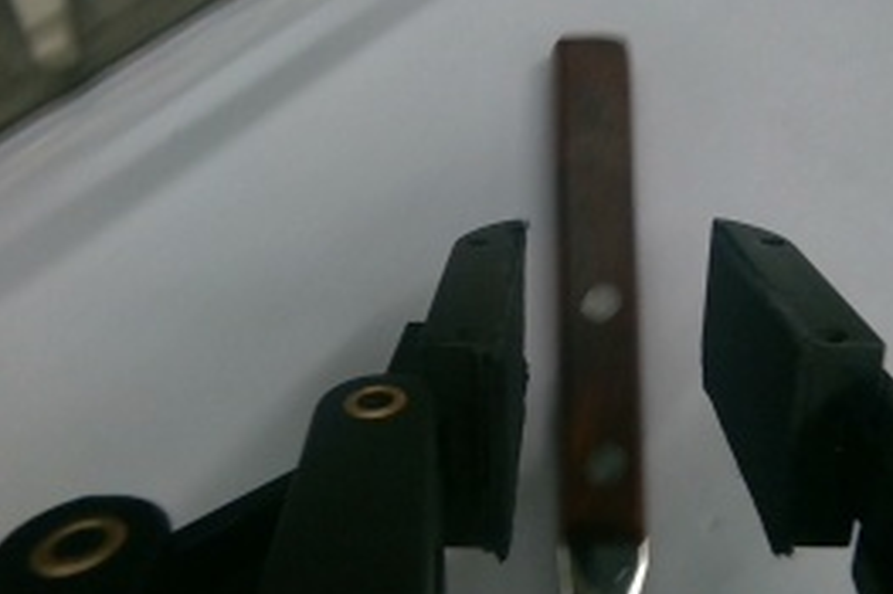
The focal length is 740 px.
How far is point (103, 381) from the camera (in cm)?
12.5
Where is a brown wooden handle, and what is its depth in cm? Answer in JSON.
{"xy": [602, 500], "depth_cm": 11.2}
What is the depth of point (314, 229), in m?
0.140
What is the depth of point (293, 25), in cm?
16.3
